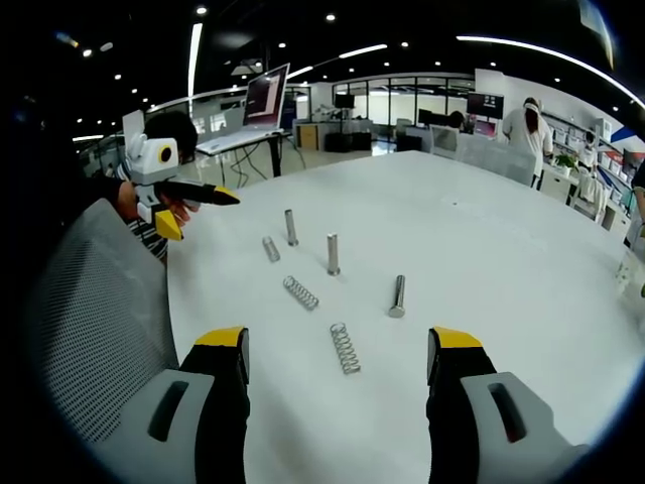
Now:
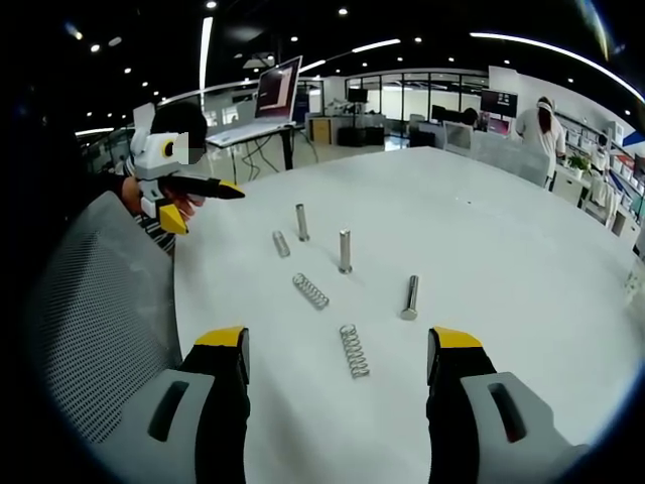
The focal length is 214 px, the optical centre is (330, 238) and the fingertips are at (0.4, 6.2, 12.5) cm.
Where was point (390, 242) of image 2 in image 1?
[377, 244]
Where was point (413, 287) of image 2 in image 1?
[400, 286]
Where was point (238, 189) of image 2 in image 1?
[232, 194]
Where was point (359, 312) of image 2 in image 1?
[348, 311]
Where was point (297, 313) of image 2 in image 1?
[289, 315]
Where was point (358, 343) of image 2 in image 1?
[348, 340]
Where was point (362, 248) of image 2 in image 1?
[349, 252]
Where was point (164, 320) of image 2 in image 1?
[159, 326]
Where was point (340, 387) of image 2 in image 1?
[332, 385]
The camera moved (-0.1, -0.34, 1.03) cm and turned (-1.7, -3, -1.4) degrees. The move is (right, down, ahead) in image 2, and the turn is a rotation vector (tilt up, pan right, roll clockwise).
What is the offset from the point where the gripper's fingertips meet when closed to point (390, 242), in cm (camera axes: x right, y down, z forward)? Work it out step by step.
In image 1: (377, 244)
Lens distortion: small
With the camera's turn undone = (377, 244) rotated by (1.7, 3, 1.4) degrees = (389, 239)
Parallax in y = 239 - 242 = -3 px, too small to triangulate
Depth by eye ≈ 31.4 cm
Right of the camera ≈ 9.0 cm
Down from the camera ≈ 0.5 cm
From the fingertips = (right, down, depth) - fingertips = (9.0, 0.5, 31.4) - (0.4, 6.2, 12.5) = (8.6, -5.7, 18.9) cm
Would closing now pinch that exact spot? no
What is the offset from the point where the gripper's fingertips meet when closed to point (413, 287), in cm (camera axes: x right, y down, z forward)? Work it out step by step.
In image 1: (400, 286)
Lens distortion: small
With the camera's turn undone = (400, 286) rotated by (1.7, 3, 1.4) degrees = (411, 282)
Parallax in y = 282 - 287 = -5 px, too small to triangulate
Depth by eye ≈ 22.6 cm
Right of the camera ≈ 9.3 cm
Down from the camera ≈ 5.5 cm
From the fingertips = (right, down, depth) - fingertips = (9.3, 5.5, 22.6) - (0.4, 6.2, 12.5) = (8.9, -0.7, 10.1) cm
Would closing now pinch that exact spot? no
